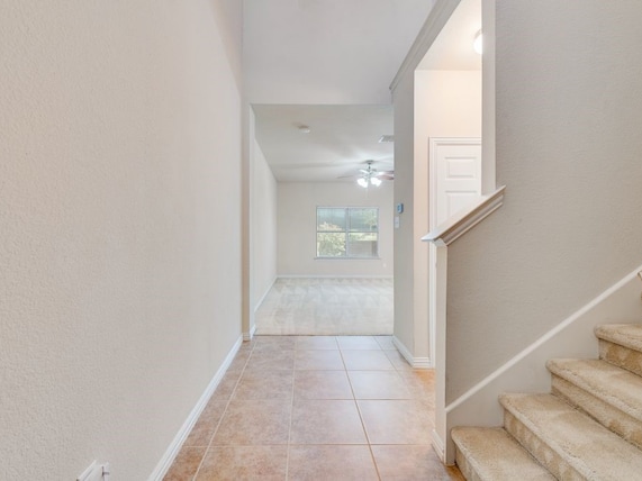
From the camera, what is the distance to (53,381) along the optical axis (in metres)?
0.81

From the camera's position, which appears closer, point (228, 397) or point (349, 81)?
point (228, 397)

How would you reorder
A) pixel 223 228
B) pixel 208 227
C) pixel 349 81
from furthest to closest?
pixel 349 81 > pixel 223 228 > pixel 208 227

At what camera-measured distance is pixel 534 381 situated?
1.64 meters

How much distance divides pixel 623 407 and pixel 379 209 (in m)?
7.52

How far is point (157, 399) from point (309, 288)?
219 inches

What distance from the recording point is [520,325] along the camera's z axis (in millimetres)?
1636

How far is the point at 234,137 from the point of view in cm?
293

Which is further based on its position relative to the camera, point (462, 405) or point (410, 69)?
point (410, 69)

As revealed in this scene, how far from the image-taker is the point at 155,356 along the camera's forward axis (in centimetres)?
137

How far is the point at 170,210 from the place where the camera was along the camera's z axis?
59.7 inches

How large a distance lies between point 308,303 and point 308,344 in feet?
6.67

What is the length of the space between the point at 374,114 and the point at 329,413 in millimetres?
3044

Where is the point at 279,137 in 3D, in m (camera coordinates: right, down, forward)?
(-0.59, -1.44, 4.59)

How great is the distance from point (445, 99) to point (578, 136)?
50.3 inches

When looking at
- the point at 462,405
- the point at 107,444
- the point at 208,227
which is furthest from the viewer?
the point at 208,227

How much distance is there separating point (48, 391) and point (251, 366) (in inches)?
79.3

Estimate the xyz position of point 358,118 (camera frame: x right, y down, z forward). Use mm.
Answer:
(423, -1414, 3833)

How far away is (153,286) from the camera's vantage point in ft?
4.44

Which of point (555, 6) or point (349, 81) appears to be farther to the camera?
point (349, 81)

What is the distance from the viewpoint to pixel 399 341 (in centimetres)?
316

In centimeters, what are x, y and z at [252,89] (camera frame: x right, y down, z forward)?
(-70, -154, 332)

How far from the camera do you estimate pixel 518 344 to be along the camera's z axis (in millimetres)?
1635
